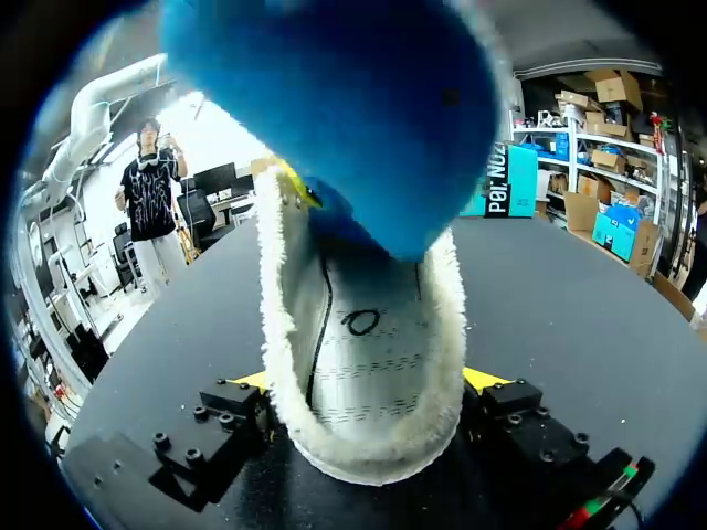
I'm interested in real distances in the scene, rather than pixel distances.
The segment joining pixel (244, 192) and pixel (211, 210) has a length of 72.8cm.
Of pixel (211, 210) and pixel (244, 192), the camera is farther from pixel (244, 192).
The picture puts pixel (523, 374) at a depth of 10.2cm.
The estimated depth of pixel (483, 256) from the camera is 23.9cm.
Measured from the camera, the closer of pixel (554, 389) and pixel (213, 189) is pixel (554, 389).
